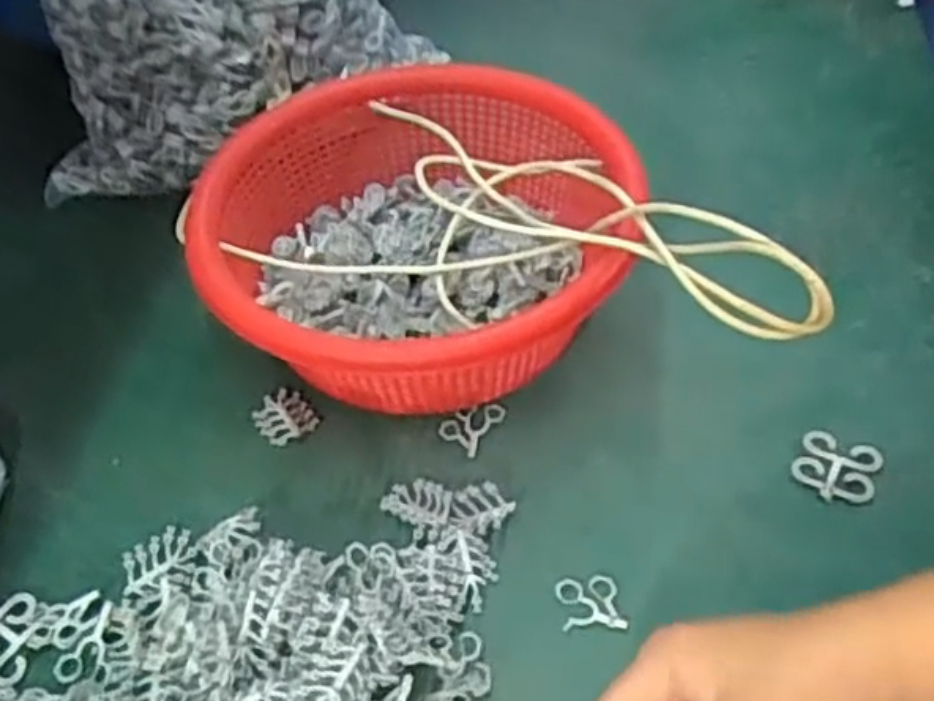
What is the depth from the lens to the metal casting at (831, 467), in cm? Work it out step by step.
Opposite edges: (789, 466), (875, 493)
True span parallel to the image plane ≈ 4.3 cm
Span in pixels = √((875 - 789)² + (493 - 466)²) = 90 px
Focal length ≈ 990 px
Depth = focal length × true span / span in pixels = 990 × 4.3 / 90 = 47.3 cm
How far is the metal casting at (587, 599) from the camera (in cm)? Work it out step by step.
Opposite edges: (555, 584), (627, 629)
True span parallel to the image plane ≈ 3.7 cm
Span in pixels = √((627 - 555)² + (629 - 584)²) = 85 px
Depth = focal length × true span / span in pixels = 990 × 3.7 / 85 = 43.1 cm
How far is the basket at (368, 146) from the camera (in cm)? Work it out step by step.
Opposite edges: (183, 260), (636, 260)
True span parallel to the image plane ≈ 24.1 cm
Span in pixels = 636 - 183 = 453 px
Depth = focal length × true span / span in pixels = 990 × 24.1 / 453 = 52.7 cm
